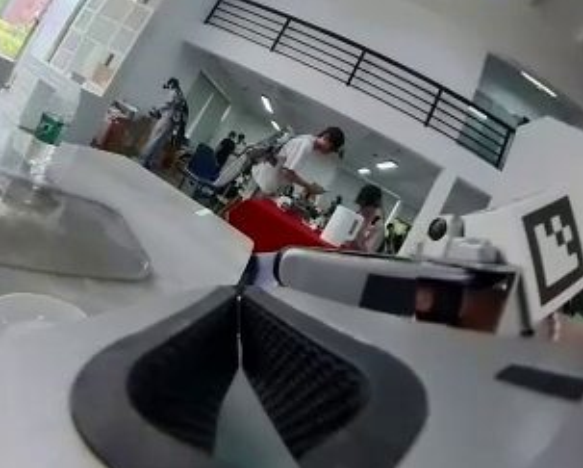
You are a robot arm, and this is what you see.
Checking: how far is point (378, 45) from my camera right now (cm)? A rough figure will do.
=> 428
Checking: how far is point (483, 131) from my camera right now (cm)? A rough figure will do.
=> 466
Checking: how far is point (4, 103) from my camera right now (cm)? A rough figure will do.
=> 197
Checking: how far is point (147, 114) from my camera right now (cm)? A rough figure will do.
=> 411
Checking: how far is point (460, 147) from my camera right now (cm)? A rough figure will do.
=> 439
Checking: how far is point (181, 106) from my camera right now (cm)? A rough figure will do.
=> 420
